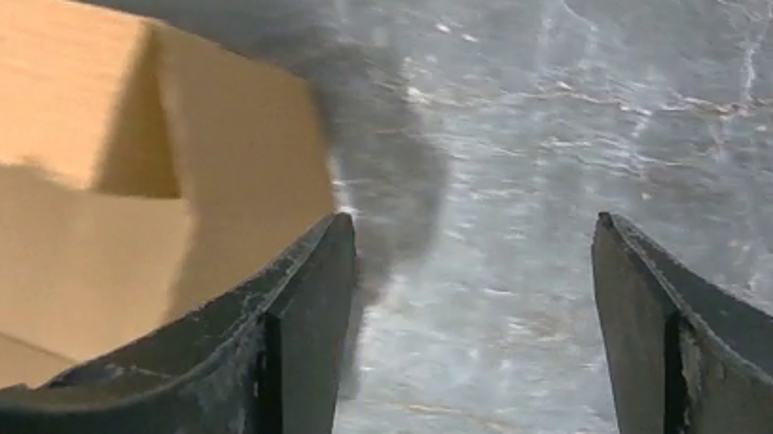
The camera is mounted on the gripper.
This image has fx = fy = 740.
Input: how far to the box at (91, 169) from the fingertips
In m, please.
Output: approximately 0.109 m
